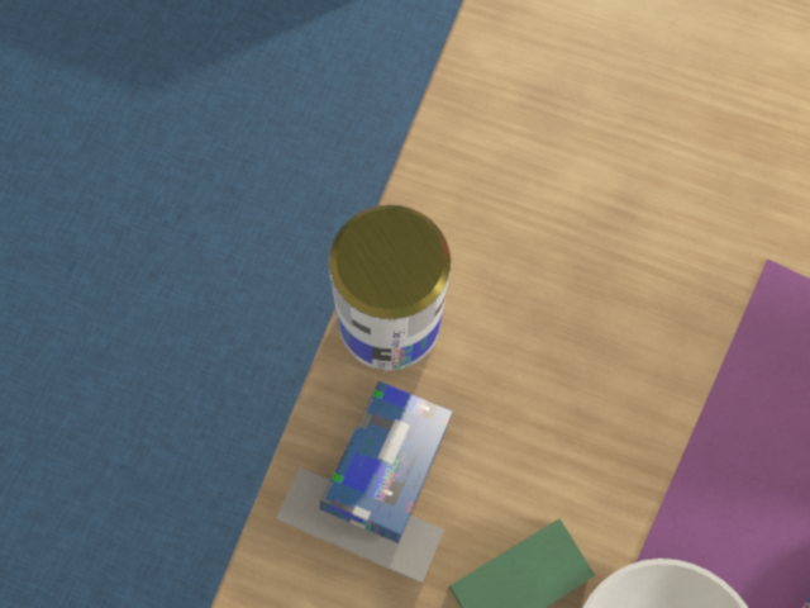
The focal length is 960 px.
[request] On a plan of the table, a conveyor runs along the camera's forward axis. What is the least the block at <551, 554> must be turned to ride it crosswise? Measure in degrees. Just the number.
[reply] 30
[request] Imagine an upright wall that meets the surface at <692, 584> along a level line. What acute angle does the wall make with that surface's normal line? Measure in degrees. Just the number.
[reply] 52
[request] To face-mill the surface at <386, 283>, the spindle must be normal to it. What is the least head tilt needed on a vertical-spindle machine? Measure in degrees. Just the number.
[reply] 0
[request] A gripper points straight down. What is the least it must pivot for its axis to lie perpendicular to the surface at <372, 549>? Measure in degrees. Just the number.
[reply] 0
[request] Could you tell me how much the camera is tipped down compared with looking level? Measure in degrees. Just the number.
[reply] 72
